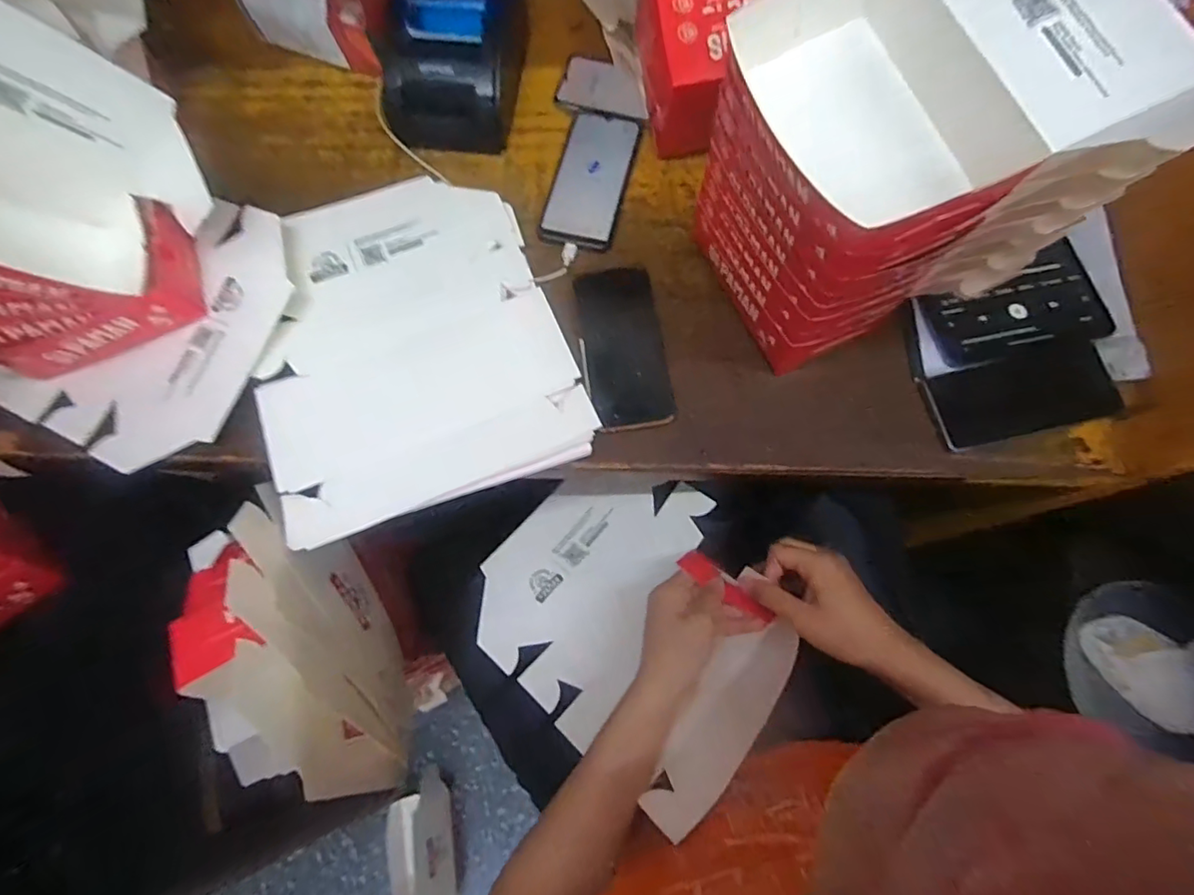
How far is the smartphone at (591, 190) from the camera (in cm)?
60.5
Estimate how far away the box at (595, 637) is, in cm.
58.3
